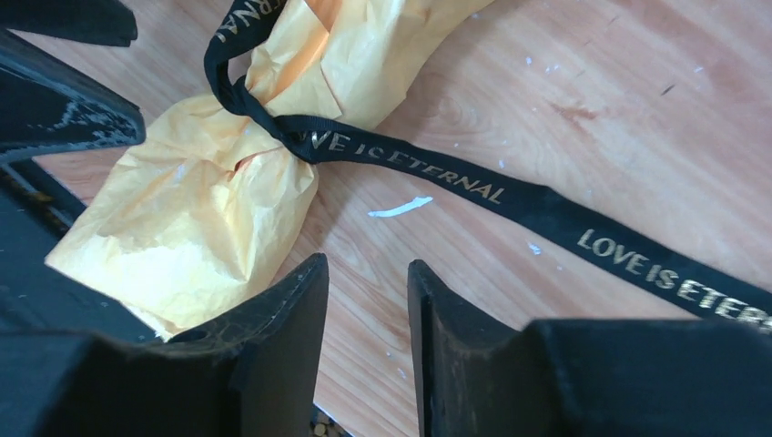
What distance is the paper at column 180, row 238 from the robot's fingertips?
about 3.4 inches
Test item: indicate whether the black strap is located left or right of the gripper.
left
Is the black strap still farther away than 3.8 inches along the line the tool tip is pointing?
no
